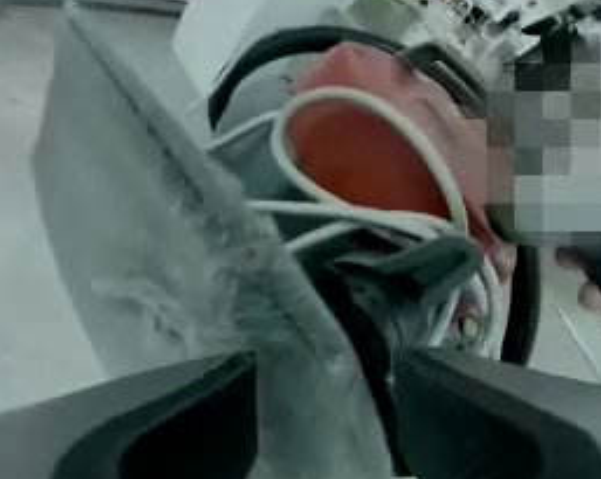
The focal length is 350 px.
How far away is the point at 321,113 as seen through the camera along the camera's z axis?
0.623 ft

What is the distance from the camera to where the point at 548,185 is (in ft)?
0.346

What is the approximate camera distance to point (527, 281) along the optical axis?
35.6 centimetres

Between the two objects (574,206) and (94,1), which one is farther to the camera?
(94,1)

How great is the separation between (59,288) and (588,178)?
52.5 cm

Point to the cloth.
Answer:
[197,248]

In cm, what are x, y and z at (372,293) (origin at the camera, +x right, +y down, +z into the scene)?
(3.3, 2.5, 16.2)

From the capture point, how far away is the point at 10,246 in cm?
39.7

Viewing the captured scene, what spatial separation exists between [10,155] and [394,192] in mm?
560

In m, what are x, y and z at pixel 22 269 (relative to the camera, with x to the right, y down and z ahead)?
(-0.356, 0.049, 0.395)

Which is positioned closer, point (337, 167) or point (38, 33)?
point (337, 167)

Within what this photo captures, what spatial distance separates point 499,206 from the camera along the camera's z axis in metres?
0.125

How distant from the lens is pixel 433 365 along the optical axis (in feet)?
0.268

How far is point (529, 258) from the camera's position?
0.355m

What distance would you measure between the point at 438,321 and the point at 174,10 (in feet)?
3.357

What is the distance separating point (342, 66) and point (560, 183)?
0.459 ft

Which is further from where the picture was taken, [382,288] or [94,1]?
[94,1]

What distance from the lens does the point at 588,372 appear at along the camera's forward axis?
1.739 feet
